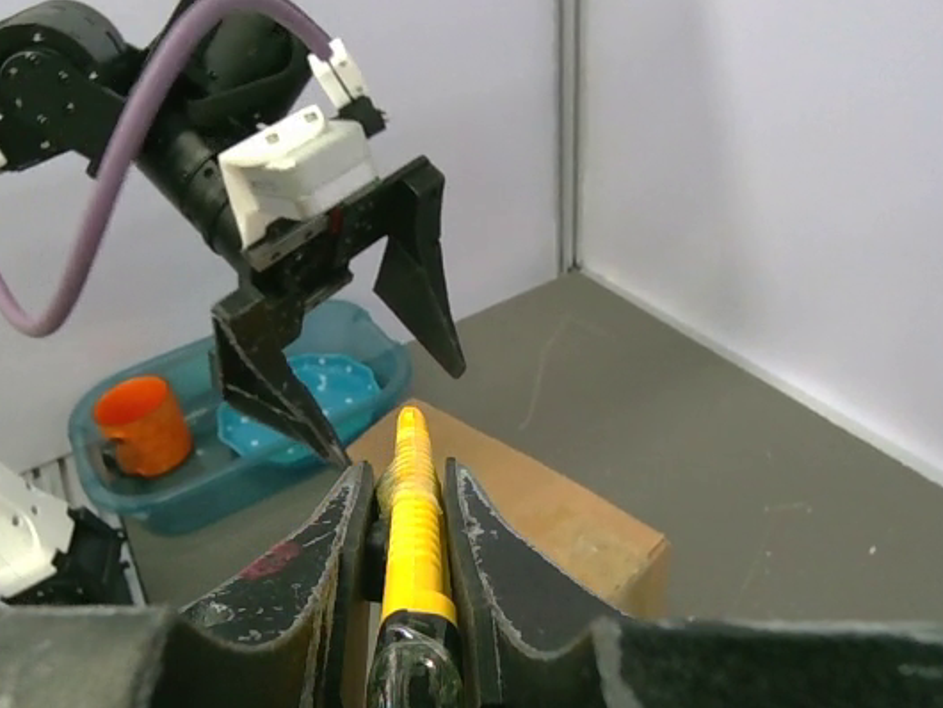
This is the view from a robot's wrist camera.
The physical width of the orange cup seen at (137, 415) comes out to 7.9 centimeters.
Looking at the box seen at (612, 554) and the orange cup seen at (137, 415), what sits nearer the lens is the box.
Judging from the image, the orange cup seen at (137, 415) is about 11.5 centimeters long.
